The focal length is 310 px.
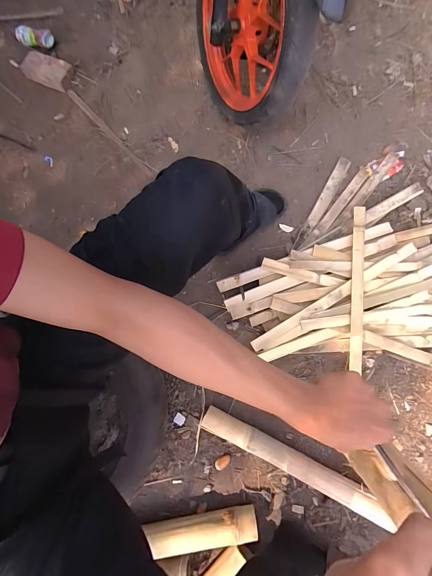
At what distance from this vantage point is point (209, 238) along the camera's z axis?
46.8 centimetres

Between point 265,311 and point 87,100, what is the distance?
96.4 centimetres

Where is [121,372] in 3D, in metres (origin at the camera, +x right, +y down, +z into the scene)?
(-0.223, 0.199, 0.729)

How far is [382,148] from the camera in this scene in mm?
1002

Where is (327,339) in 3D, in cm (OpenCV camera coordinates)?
(31.5, 14.4, 87.5)

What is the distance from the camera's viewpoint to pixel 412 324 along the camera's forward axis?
2.889 feet

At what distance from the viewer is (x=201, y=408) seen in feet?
2.888

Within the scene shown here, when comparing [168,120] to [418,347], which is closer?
[418,347]

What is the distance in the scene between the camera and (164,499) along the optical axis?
2.783 ft

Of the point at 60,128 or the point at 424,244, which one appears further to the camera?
the point at 60,128

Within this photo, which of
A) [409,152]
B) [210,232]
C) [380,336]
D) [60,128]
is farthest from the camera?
[60,128]

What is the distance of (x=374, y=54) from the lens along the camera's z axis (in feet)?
3.554

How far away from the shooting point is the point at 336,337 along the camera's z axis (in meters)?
0.881

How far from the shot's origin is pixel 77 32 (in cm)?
114.3

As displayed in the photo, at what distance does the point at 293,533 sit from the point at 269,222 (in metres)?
0.838

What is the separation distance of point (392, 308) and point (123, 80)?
117.2cm

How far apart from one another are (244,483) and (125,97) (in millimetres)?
1268

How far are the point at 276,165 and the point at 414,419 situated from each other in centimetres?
84.7

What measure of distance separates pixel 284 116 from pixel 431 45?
578 millimetres

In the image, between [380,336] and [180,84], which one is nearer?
[380,336]

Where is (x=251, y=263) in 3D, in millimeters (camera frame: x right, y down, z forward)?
(107, -73, 937)

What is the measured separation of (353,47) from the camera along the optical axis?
1094 millimetres

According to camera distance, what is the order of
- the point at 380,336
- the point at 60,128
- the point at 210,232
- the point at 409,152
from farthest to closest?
the point at 60,128, the point at 409,152, the point at 380,336, the point at 210,232
